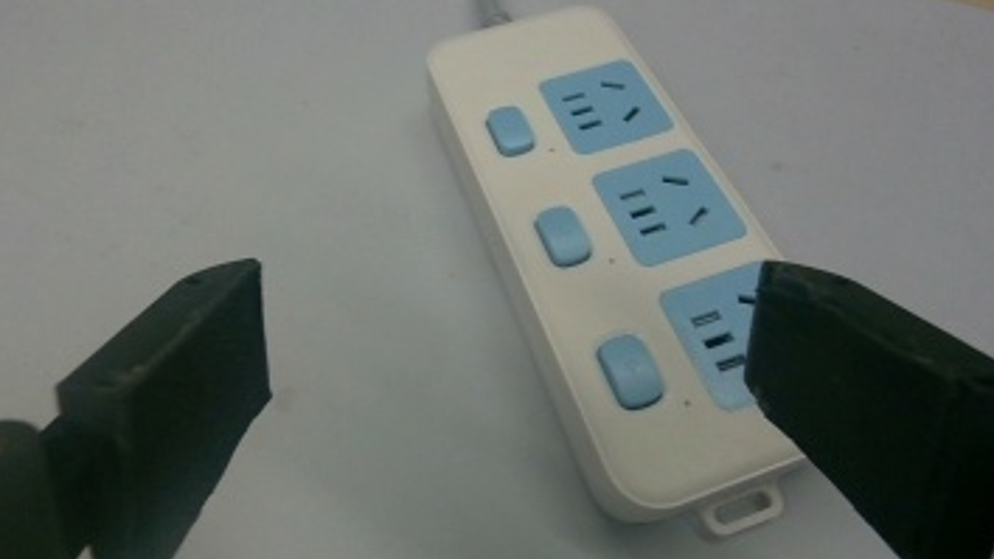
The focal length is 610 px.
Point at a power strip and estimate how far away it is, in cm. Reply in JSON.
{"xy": [627, 240], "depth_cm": 17.2}
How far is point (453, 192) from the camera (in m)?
0.222
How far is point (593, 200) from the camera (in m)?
0.181
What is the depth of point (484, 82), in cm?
20.8
